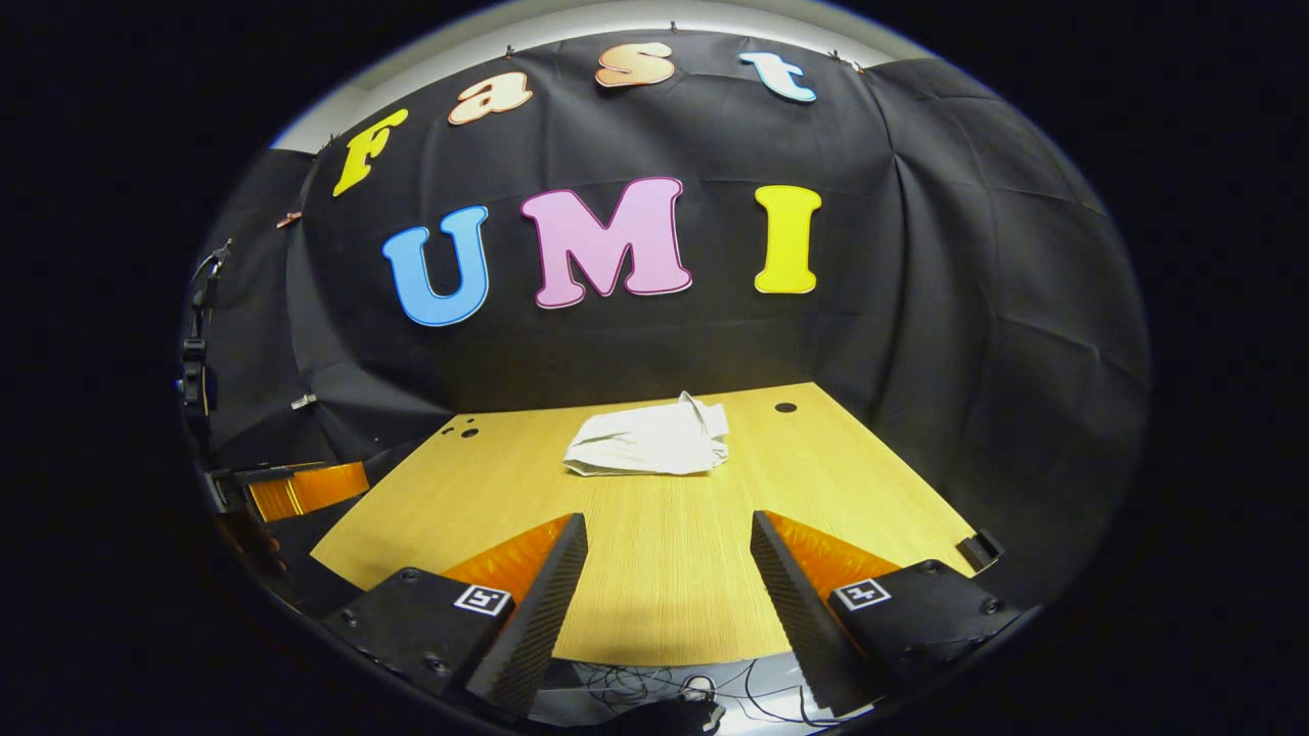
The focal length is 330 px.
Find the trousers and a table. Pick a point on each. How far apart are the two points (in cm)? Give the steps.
Trousers: at (650, 441), depth ≈ 59.7 cm
Table: at (665, 552), depth ≈ 39.3 cm
Difference across the image ≈ 14.1 cm
Depth difference = 59.7 - 39.3 = 20.4 cm
Total distance = √(difference across the image² + depth difference²) = √(14.1² + 20.4²) = 24.8 cm
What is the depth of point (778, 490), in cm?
49.3
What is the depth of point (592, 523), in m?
0.460
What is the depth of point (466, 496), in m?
0.528
